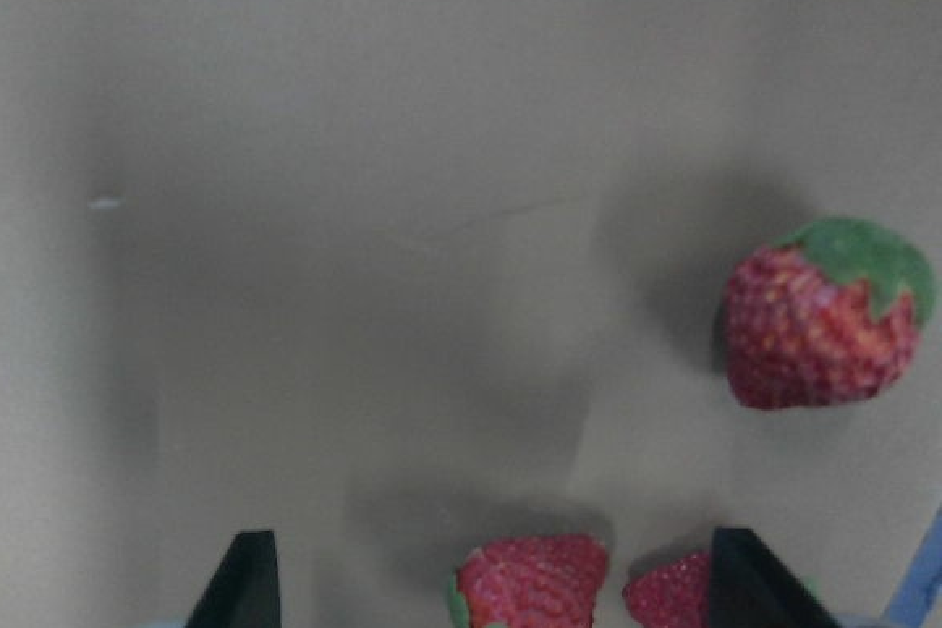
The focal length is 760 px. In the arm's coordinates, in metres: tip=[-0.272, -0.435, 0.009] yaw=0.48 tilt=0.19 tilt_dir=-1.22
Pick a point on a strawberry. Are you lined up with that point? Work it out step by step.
Strawberry: at (829, 305)
Where the gripper would land: (491, 557)
Offset right in the picture: about 0.052 m
Offset up in the picture: about 0.060 m
Picture right, in the arm's axes = (cos(yaw), sin(yaw)) = (cos(0.48), sin(0.48)) = (0.887, 0.462)
Picture up, in the arm's axes = (-sin(yaw), cos(yaw)) = (-0.462, 0.887)
Move = offset right * picture right + offset up * picture up = 0.052 * (0.887, 0.462) + 0.060 * (-0.462, 0.887) = (0.018, 0.077) m
Goal = tip + move = (-0.272, -0.435) + (0.018, 0.077) = (-0.254, -0.358) m
Length of the move = sqrt(0.018^2 + 0.077^2) = 0.079 m
Lined up (within 0.02 m)? 0.079 >= 0.02, so no
